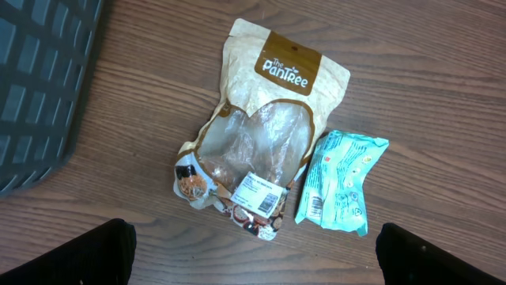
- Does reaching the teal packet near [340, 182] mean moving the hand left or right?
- Right.
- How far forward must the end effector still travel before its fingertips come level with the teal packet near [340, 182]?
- Approximately 172mm.
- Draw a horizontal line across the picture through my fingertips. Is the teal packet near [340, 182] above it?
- Yes.
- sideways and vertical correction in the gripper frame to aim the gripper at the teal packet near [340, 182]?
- Right 98mm, down 96mm.
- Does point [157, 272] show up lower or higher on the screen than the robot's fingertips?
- Lower.
